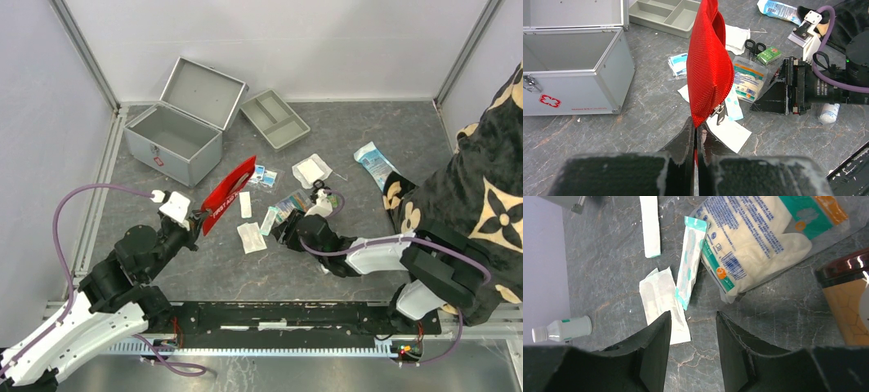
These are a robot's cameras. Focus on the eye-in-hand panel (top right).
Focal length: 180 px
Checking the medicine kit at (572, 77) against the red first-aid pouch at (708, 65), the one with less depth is the red first-aid pouch.
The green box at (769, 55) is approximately 4 centimeters in width.
